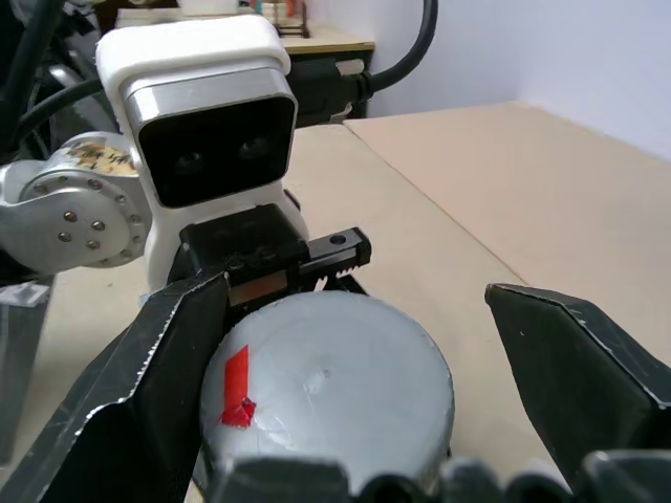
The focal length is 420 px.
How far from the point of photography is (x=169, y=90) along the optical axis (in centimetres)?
9.6

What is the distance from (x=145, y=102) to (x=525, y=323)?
0.10 metres

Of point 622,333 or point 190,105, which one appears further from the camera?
point 190,105

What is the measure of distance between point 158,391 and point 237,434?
18 millimetres

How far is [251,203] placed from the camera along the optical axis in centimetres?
14.0

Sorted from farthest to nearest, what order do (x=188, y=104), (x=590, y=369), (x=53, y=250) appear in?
(x=53, y=250) > (x=188, y=104) > (x=590, y=369)

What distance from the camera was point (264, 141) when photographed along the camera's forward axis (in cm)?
11.6

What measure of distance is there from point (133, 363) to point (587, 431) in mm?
73

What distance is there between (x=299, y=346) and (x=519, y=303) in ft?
0.15

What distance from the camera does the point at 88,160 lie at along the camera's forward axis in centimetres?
18.0

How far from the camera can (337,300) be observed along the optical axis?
0.305 feet

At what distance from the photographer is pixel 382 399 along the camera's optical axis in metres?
0.07

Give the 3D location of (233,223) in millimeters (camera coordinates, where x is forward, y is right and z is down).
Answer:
(135, -32, -9)

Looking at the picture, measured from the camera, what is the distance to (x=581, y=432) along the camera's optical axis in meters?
0.07

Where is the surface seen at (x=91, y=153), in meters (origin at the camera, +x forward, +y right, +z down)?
(0.184, -0.107, -0.044)

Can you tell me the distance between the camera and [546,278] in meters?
0.37

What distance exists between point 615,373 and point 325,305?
54mm

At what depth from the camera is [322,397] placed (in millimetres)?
74

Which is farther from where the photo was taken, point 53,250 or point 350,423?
point 53,250

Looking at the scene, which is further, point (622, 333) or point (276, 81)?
point (276, 81)

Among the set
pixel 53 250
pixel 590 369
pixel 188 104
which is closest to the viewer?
pixel 590 369

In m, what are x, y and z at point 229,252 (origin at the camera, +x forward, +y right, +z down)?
(0.125, -0.031, 0.000)
